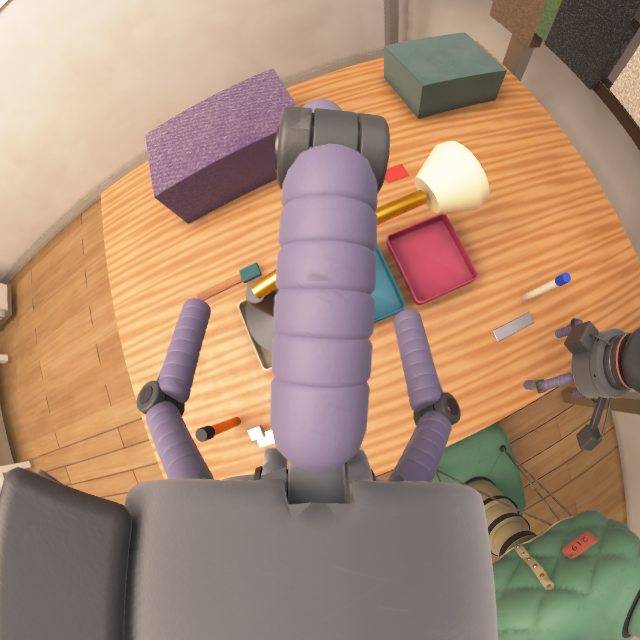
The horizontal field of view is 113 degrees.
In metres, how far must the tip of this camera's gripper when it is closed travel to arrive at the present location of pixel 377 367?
0.47

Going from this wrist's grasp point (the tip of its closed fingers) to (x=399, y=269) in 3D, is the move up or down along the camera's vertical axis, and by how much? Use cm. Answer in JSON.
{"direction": "up", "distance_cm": 6.9}

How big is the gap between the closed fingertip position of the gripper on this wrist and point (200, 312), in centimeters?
5.2

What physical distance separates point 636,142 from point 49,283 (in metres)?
3.07

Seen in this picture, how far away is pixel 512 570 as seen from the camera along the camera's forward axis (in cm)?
42.0

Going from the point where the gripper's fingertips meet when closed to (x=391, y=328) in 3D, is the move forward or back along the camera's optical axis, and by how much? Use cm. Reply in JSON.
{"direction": "forward", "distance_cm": 44.7}

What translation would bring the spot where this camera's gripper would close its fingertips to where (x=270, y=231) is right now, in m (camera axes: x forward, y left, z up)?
(0.510, 0.095, 0.157)

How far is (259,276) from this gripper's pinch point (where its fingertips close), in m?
0.51

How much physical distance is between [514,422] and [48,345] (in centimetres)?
287.7

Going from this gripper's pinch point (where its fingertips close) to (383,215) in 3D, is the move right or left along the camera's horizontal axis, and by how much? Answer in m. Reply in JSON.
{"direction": "right", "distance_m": 0.086}

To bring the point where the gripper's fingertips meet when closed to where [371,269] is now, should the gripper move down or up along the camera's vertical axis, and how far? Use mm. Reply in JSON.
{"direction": "down", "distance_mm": 17}

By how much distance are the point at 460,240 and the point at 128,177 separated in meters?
0.85

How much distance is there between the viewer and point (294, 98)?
0.69 meters

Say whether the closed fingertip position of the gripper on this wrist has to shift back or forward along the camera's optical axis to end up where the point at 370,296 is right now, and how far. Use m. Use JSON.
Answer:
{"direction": "back", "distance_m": 0.086}

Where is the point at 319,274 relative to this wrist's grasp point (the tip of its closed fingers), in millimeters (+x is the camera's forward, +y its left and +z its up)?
(-90, -5, -18)

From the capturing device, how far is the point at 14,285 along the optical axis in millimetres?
1912

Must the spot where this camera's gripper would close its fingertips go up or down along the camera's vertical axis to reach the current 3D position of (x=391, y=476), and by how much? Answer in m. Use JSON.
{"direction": "down", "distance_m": 0.073}

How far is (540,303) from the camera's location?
0.54m

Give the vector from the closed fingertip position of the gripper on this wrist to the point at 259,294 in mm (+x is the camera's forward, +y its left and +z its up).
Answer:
(281, 72, 9)

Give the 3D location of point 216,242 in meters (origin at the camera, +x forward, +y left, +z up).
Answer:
(0.655, 0.220, 0.165)
